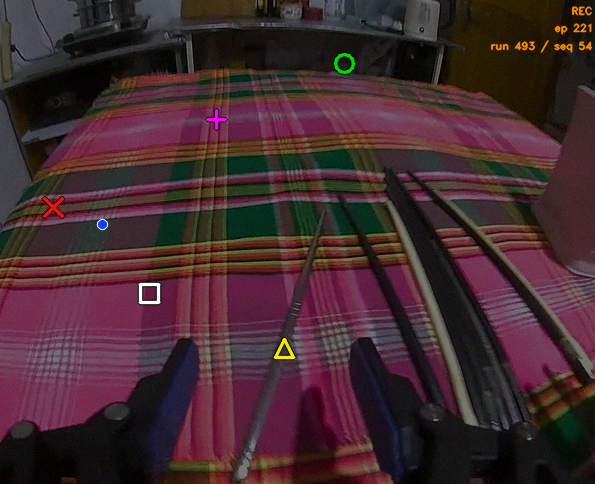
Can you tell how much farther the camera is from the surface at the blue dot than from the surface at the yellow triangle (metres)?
approximately 0.055 meters
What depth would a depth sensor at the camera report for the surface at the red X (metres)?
approximately 0.230 meters
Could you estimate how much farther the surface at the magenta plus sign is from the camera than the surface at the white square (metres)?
approximately 0.177 meters
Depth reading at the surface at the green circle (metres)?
approximately 1.448 meters
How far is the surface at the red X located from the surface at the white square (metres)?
approximately 0.142 meters
